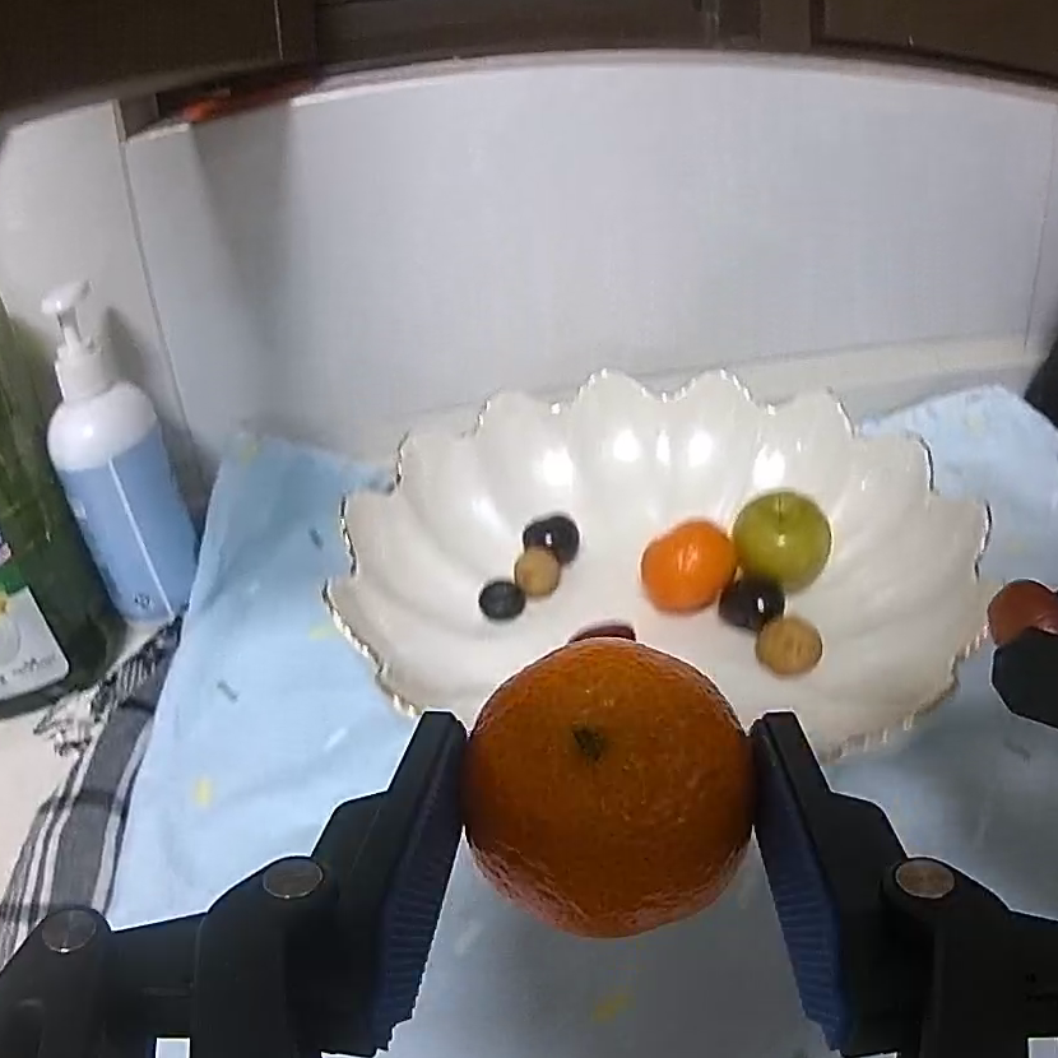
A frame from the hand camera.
**Which thirds line could the green apple reach without crossing the centre of the frame: left or right?**
right

**Would the green apple be on the left or right hand side of a person facing the camera head-on?**
left

